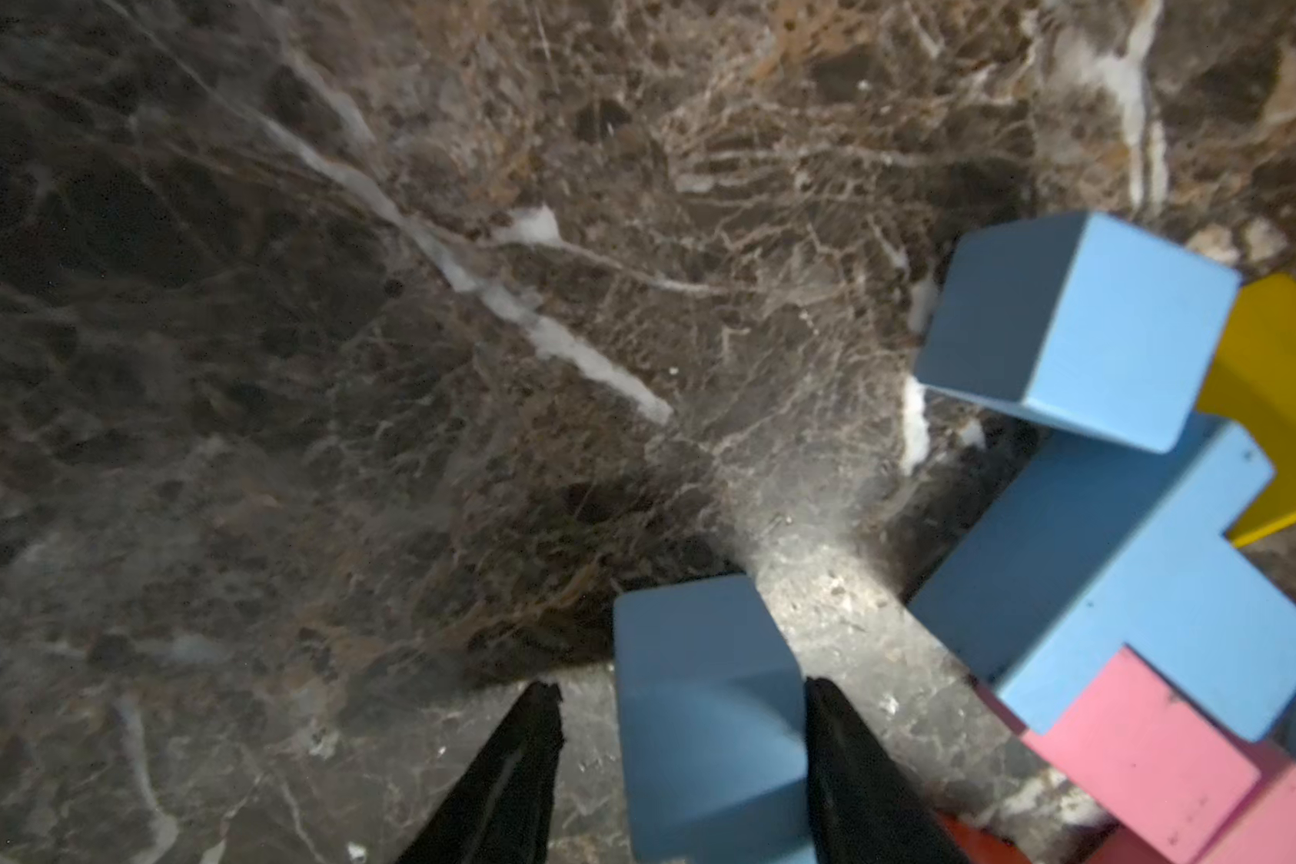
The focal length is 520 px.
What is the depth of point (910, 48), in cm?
9.8
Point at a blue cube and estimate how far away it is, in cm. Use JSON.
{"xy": [704, 728], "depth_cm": 7.7}
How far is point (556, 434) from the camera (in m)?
0.100
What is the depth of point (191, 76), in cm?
8.4
